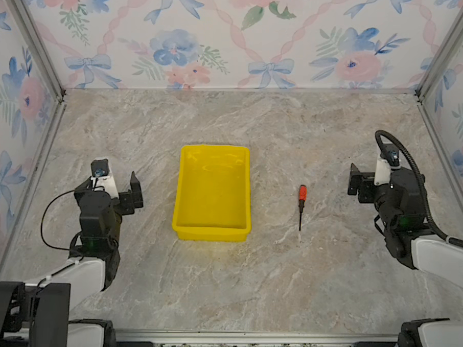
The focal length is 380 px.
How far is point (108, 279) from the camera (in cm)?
67.5
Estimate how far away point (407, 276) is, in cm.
86.3
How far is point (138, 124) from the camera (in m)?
1.15
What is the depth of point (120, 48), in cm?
113.1
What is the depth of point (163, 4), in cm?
103.5
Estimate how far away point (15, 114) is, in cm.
102.4
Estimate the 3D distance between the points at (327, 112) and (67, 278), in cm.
88.0
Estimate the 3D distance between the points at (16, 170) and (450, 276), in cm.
100.3
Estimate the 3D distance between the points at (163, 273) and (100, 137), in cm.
44.5
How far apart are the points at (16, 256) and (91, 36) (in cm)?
61.2
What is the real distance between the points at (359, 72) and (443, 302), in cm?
67.5
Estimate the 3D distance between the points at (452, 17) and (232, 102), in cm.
65.9
